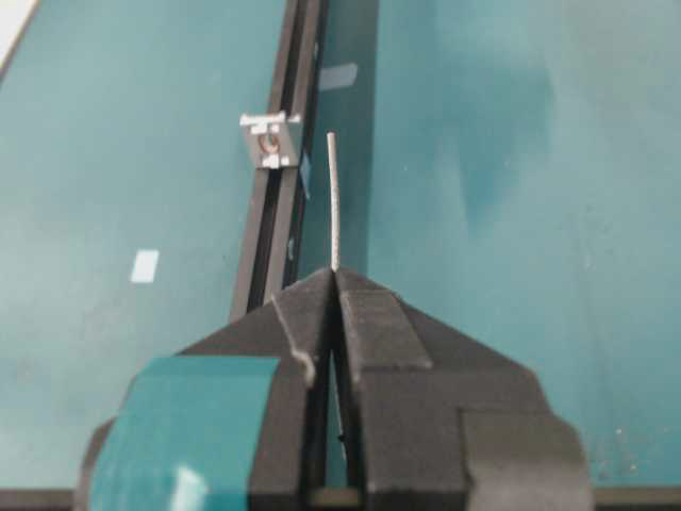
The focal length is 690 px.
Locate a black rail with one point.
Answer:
[278,224]

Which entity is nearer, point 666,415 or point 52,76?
point 666,415

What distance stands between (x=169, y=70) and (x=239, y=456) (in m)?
0.385

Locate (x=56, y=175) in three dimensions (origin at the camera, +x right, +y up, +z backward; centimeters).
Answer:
(-15.1, 4.9, -37.4)

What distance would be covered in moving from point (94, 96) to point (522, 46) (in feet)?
0.821

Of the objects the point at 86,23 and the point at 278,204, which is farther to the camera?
the point at 86,23

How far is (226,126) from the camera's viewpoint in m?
0.379

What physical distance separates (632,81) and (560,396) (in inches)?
7.38

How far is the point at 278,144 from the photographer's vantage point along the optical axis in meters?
0.293

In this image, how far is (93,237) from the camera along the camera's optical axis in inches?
13.54

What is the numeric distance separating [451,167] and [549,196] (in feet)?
0.161

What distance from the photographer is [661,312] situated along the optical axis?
0.280 m

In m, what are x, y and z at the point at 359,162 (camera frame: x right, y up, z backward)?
(0.012, 0.052, -0.351)

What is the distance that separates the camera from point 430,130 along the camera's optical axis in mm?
358

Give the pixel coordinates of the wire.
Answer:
(334, 201)

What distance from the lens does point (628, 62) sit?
36.9cm

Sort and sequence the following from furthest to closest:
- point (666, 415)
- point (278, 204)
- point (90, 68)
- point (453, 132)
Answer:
point (90, 68)
point (453, 132)
point (278, 204)
point (666, 415)

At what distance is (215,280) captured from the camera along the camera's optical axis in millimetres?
318

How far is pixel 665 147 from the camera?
0.331m
